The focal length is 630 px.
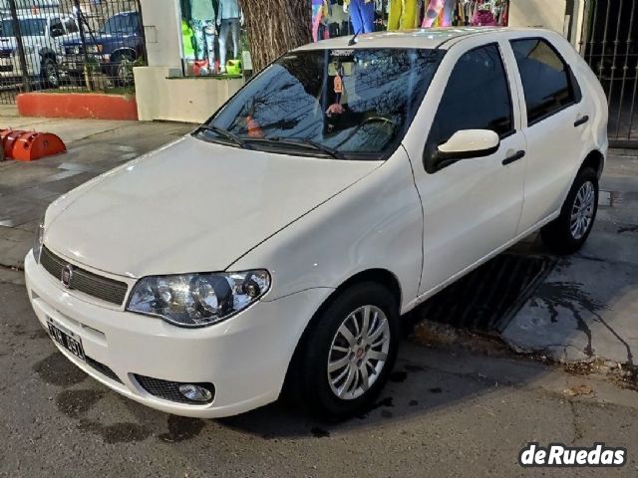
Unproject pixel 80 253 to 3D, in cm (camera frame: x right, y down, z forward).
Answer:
(-107, 6, 282)

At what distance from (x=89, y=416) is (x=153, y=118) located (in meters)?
9.02

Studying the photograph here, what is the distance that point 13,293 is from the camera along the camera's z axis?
4.69m

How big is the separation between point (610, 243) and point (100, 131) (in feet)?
27.8

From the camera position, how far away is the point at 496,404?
10.3ft

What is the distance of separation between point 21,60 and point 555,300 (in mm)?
12183

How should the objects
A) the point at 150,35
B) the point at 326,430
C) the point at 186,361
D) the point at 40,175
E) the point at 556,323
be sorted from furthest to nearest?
the point at 150,35 → the point at 40,175 → the point at 556,323 → the point at 326,430 → the point at 186,361

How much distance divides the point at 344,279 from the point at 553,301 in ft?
6.54

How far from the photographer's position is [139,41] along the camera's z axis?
38.3 feet

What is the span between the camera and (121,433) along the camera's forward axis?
2.99 meters

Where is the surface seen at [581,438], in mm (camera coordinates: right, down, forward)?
(1196, 910, 2865)

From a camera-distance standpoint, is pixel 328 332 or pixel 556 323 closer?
pixel 328 332

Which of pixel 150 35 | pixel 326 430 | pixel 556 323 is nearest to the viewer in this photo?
pixel 326 430

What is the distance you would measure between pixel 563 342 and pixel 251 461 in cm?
197

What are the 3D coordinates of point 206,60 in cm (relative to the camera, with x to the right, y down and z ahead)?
(-196, -313, 1101)

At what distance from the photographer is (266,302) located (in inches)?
98.0

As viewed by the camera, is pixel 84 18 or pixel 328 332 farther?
pixel 84 18

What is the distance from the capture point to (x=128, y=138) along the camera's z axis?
9.95 m

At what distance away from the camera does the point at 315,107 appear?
12.0 feet

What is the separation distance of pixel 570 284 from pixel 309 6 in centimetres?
350

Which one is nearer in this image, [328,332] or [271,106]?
[328,332]

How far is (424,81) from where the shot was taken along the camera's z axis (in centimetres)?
338

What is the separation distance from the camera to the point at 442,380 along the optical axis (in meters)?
3.38
